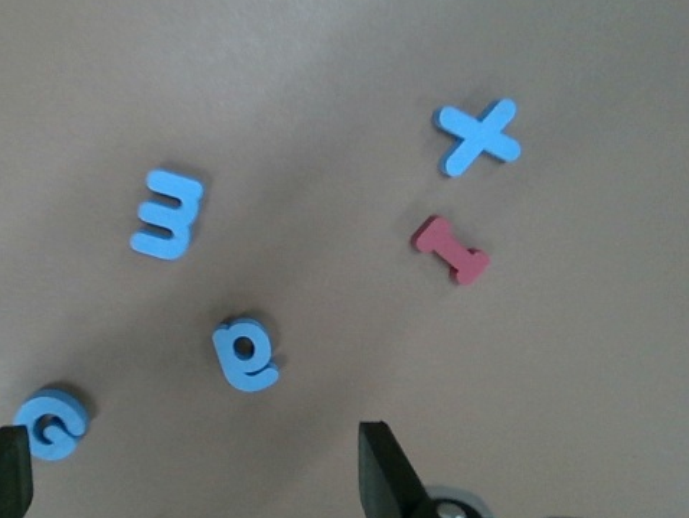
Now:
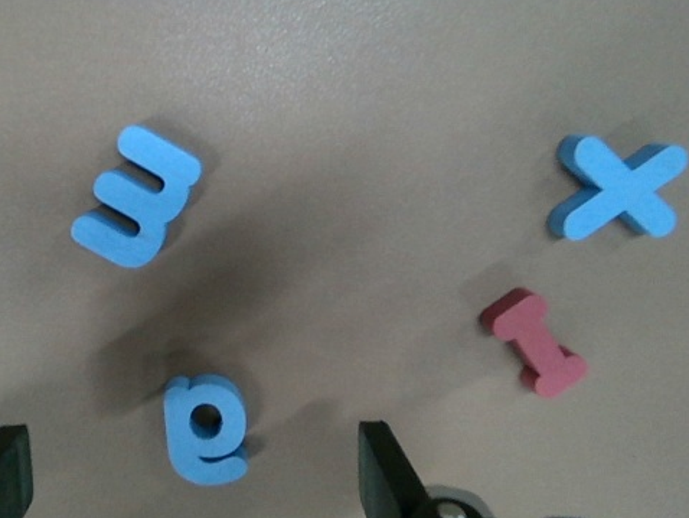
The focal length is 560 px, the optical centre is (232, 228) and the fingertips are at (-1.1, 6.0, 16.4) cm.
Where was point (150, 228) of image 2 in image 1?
[179, 231]
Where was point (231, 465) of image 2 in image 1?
[267, 374]
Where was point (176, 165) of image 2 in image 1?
[186, 188]
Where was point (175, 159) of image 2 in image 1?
[184, 185]
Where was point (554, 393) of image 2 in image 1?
[470, 280]
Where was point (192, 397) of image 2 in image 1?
[231, 334]
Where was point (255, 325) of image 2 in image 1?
[263, 279]
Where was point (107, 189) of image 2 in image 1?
[147, 213]
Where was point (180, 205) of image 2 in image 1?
[195, 213]
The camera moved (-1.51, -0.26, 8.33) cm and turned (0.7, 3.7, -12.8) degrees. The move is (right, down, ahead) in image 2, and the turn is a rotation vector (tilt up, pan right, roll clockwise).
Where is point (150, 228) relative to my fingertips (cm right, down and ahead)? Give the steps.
Same point in image 1: (179, 231)
Lens distortion: small
With the camera's turn undone = (179, 231) rotated by (-0.7, -3.7, 12.8) degrees = (142, 222)
Shift in x = 142 − 150 = -8 px, too small to triangulate
Depth by eye ≈ 15.2 cm
Right of the camera = (x − centre x) × depth ÷ focal length = (150 − 232) × 15.2 ÷ 560 = -2.2 cm
Down from the camera = (y − centre y) × depth ÷ focal length = (228 − 228) × 15.2 ÷ 560 = 0.0 cm
From the fingertips = (right, down, depth) − fingertips = (-2.2, 0.0, 15.2) − (-1.1, 6.0, 16.4) = (-1.1, -6.0, -1.2) cm
Would closing now pinch that exact spot? no
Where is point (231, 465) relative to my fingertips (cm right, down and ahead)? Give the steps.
Same point in image 1: (267, 374)
Lens distortion: small
With the camera's turn undone = (267, 374) rotated by (-0.7, -3.7, 12.8) degrees = (197, 381)
Shift in y = 381 − 465 = -84 px
Pixels from centre = 381 − 228 = 153 px
Depth = (focal length × move down − pixels from centre × move ahead) ÷ shift = (560 × (-0.26) − 153 × 8.33) ÷ (-84) = (-145.6 − 1274.49) ÷ (-84) = -1420.09 ÷ (-84) = 16.9 cm
Right of the camera = (x − centre x) × depth ÷ focal length = (231 − 232) × 16.9 ÷ 560 = 0.0 cm
Down from the camera = (y − centre y) × depth ÷ focal length = (465 − 228) × 16.9 ÷ 560 = 7.2 cm
From the fingertips = (right, down, depth) − fingertips = (0.0, 7.2, 16.9) − (-1.1, 6.0, 16.4) = (1.1, 1.2, 0.5) cm
Would closing now pinch that exact spot? maybe
